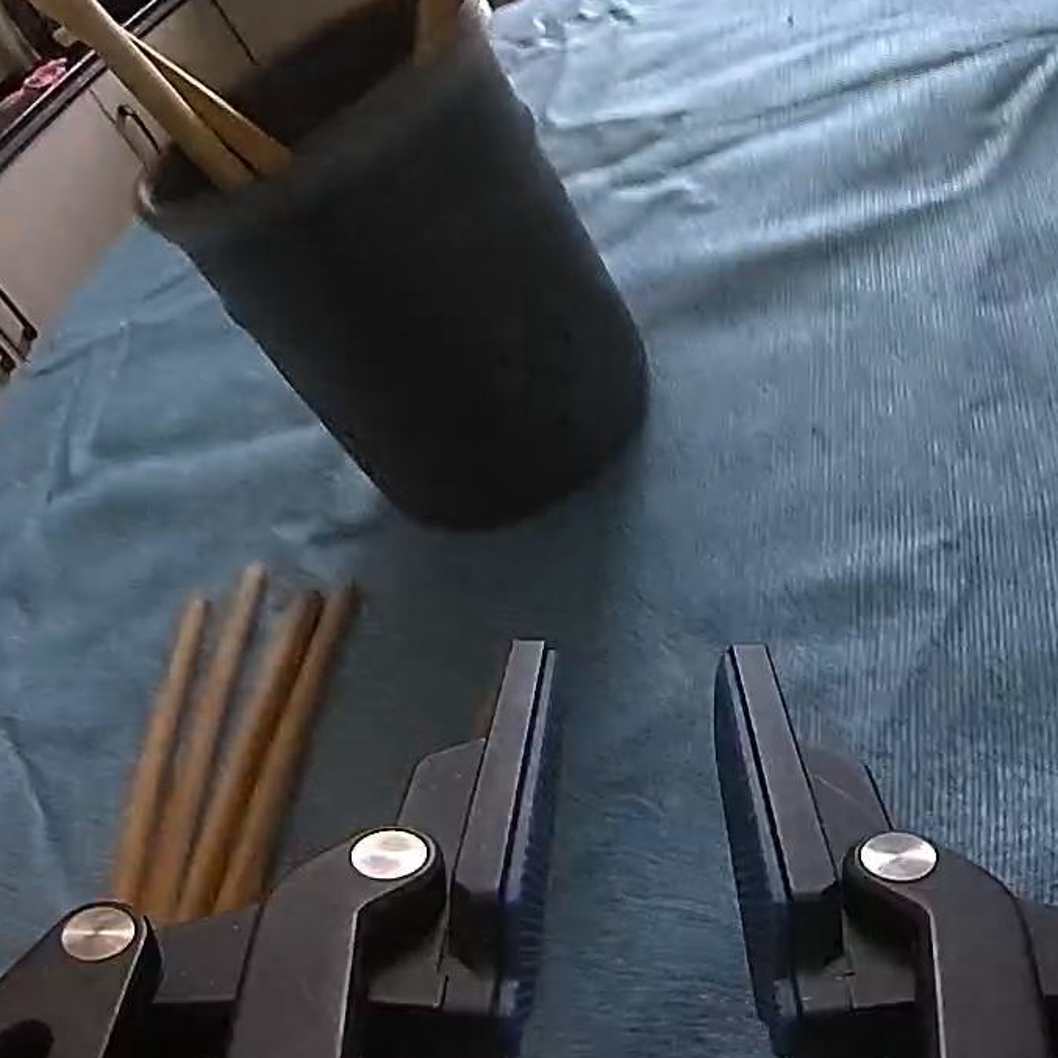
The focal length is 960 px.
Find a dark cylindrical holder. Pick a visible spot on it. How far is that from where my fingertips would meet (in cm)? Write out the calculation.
Where the fingertips would meet: pixel (637, 687), depth ~ 12.9 cm
Dark cylindrical holder: pixel (424, 282), depth ~ 17.2 cm
Forward = object depth - fingertip depth = 17.2 - 12.9 = 4.3 cm
Right of the fingertips ~ -3.9 cm
Down from the fingertips ~ -6.2 cm
Distance = sqrt(forward**2 + right**2 + down**2) = sqrt(4.3**2 + (-3.9)**2 + (-6.2)**2) = 8.5 cm
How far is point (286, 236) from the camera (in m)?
0.157
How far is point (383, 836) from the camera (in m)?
0.080
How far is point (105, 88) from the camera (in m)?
1.222
